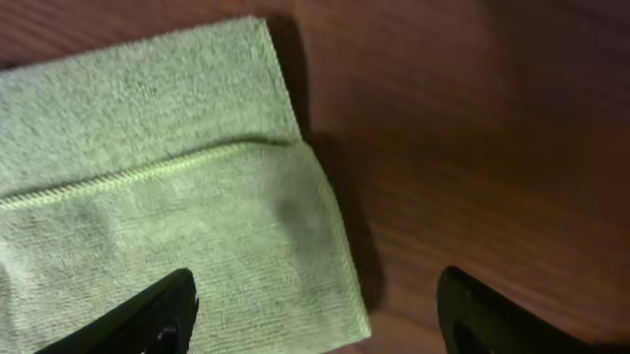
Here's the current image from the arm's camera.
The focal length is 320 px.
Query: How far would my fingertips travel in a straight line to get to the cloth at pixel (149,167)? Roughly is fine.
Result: 10 centimetres.
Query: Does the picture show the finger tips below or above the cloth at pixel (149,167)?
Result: Below.
